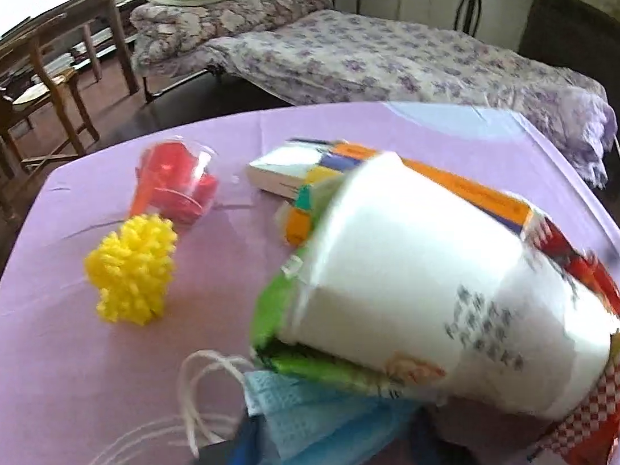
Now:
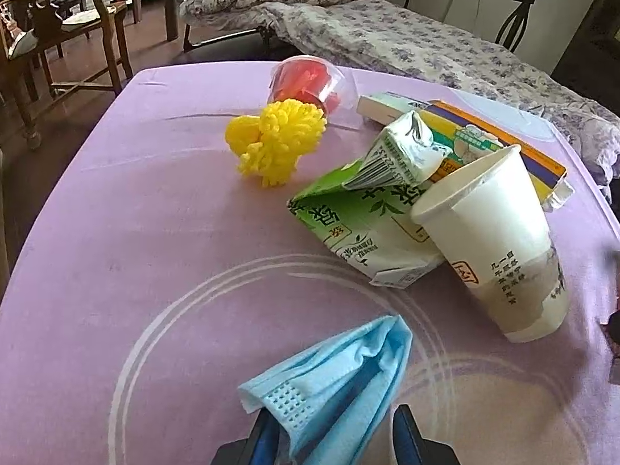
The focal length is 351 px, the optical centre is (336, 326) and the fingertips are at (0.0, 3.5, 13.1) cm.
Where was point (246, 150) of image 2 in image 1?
[101, 297]
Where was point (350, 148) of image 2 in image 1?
[242, 237]
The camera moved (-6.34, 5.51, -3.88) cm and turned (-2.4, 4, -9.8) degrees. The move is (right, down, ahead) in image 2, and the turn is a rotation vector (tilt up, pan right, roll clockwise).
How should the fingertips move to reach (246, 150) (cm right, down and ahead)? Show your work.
In image 1: (101, 297)
Lens distortion: too large to triangulate
Depth ≈ 16.8 cm
Right of the camera ≈ -4.9 cm
Down from the camera ≈ -9.5 cm
From the fingertips = (right, down, depth) − fingertips = (-4.9, -9.5, 16.8) − (0.0, 3.5, 13.1) = (-4.9, -13.0, 3.7) cm
Between the fingers? no
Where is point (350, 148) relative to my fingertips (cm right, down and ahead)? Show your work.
In image 1: (242, 237)
Lens distortion: noticeable, but triangulation still works here
Without the rotation = (242, 237) rotated by (2.4, -4, 9.8) degrees = (232, 202)
Parallax in x = 232 − 350 = -118 px
Pixels from centre = 232 − 336 = -104 px
Depth = (focal length × move right − pixels from centre × move ahead) ÷ parallax = (351 × (-6.34) − (-104) × (-3.88)) ÷ (-118) = (-2225.34 − 403.52) ÷ (-118) = -2628.86 ÷ (-118) = 22.3 cm
Right of the camera ≈ 0.9 cm
Down from the camera ≈ -12.5 cm
From the fingertips = (right, down, depth) − fingertips = (0.9, -12.5, 22.3) − (0.0, 3.5, 13.1) = (0.9, -16.0, 9.2) cm
Between the fingers? no
